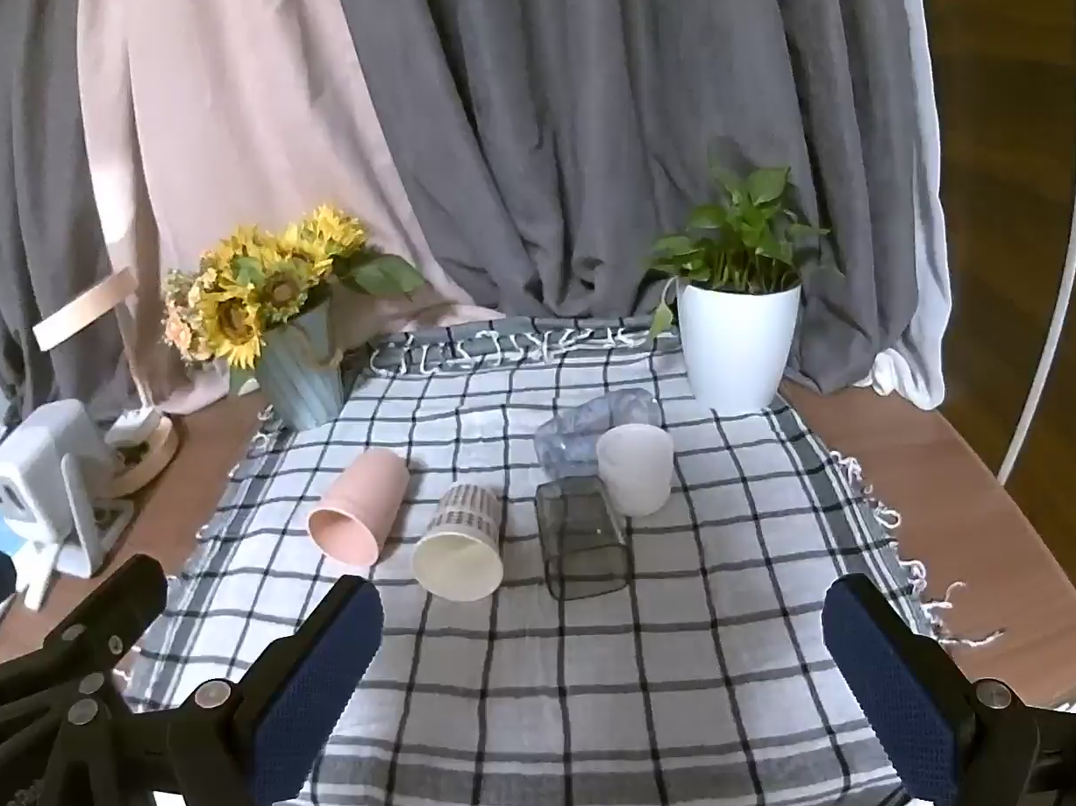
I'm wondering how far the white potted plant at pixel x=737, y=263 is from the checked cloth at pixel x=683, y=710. 44.6 centimetres
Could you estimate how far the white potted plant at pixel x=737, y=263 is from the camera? 55.9 centimetres
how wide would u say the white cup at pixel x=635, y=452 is 6.5 centimetres
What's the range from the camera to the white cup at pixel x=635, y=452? 47.7 centimetres
